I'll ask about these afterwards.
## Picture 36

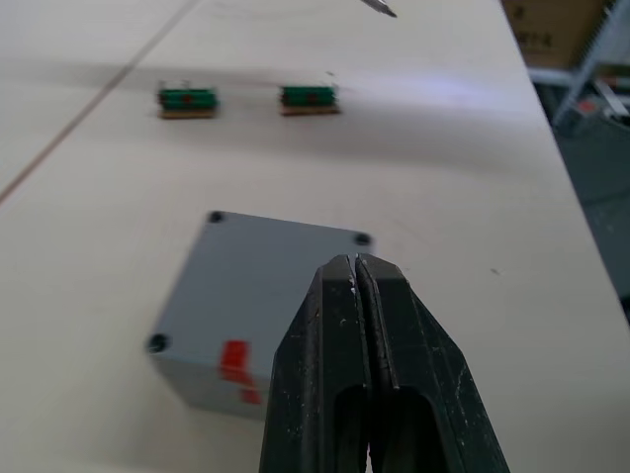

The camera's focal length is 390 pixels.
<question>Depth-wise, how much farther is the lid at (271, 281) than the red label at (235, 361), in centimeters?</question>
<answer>2</answer>
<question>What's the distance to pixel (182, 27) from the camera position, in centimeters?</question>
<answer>42</answer>
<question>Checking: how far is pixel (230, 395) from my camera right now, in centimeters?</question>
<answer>15</answer>
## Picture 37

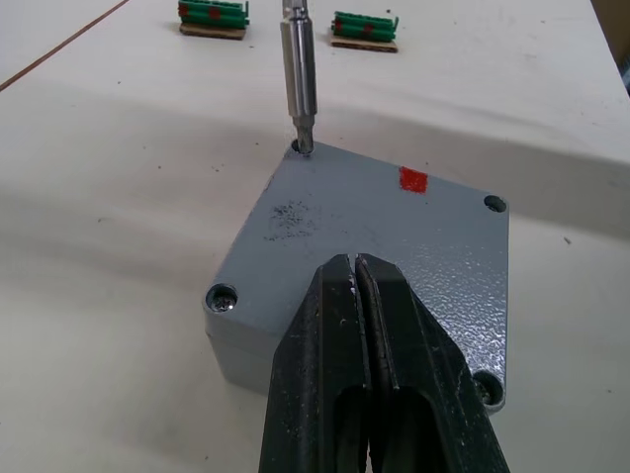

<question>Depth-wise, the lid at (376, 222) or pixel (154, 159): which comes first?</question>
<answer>lid at (376, 222)</answer>
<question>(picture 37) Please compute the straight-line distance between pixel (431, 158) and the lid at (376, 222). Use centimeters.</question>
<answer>12</answer>
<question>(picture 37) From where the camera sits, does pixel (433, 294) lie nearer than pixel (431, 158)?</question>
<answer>yep</answer>
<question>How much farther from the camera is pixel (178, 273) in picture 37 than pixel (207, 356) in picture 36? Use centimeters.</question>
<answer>2</answer>
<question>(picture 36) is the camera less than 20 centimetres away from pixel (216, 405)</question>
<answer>yep</answer>
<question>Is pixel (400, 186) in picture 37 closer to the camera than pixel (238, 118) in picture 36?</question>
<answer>yep</answer>
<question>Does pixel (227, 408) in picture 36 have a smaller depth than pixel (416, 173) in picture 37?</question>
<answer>nope</answer>
